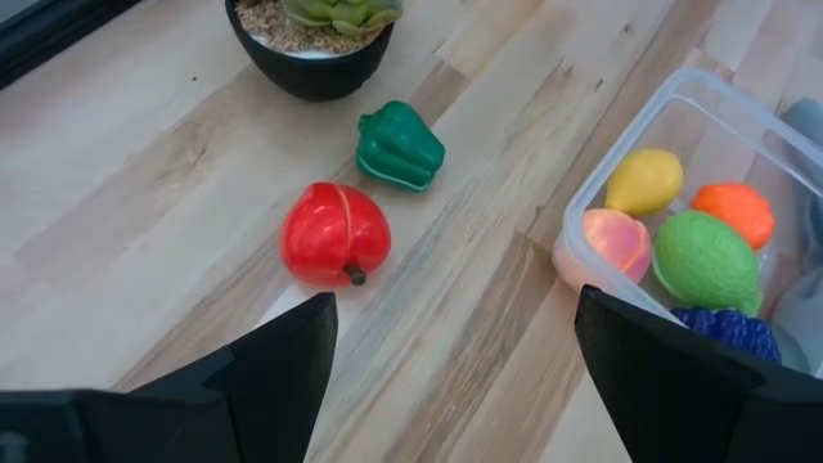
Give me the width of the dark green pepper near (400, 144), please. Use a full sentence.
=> The span of the dark green pepper near (400, 144) from edge to edge is 5.6 cm.
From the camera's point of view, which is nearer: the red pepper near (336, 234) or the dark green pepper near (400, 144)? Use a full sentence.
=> Of the red pepper near (336, 234) and the dark green pepper near (400, 144), the lower depth value goes to the red pepper.
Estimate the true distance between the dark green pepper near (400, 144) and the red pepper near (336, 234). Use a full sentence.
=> The actual distance between the dark green pepper near (400, 144) and the red pepper near (336, 234) is close to 7.2 cm.
